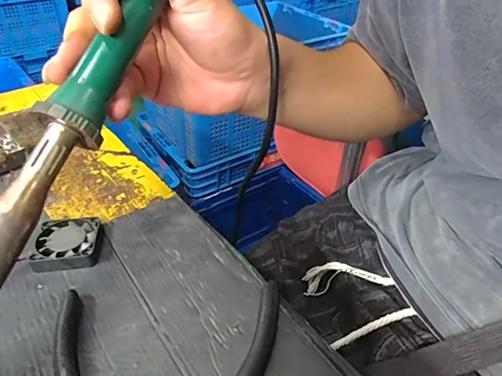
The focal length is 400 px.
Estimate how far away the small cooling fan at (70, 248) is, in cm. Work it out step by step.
Edge pixels: (29, 256), (99, 256)
Real size ≈ 4.8 cm
Size in the image = 99 − 29 = 70 px
Depth = focal length × real size ÷ size in the image = 400 × 4.8 ÷ 70 = 27.4 cm
